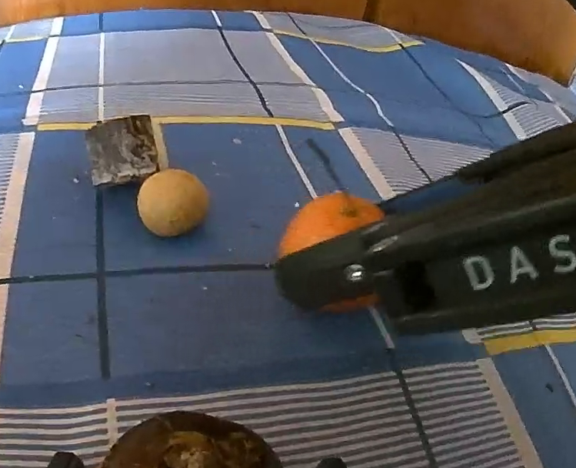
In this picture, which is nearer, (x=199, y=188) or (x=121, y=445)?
(x=121, y=445)

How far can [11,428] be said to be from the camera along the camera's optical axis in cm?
10.5

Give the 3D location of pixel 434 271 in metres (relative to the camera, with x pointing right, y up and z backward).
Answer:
(0.027, -0.006, -0.084)

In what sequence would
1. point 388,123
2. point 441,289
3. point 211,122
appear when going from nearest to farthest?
point 441,289, point 211,122, point 388,123

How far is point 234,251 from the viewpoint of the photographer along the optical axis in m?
0.180

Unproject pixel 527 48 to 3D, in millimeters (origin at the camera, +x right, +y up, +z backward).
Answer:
(347, 279, -578)

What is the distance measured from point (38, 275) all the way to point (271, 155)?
0.422ft

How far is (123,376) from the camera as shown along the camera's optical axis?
5.04 inches

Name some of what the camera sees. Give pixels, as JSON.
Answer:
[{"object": "mandarin", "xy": [324, 235]}]

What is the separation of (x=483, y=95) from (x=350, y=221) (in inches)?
11.31

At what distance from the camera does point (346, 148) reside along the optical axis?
0.853ft

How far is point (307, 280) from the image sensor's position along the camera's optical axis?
14.4cm

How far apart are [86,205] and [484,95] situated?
333mm

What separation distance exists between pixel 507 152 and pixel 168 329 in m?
0.128

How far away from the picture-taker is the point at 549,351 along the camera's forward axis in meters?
0.180

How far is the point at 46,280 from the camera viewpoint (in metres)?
0.149

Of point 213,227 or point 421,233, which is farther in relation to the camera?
point 213,227

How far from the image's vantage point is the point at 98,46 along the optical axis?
31.3 centimetres
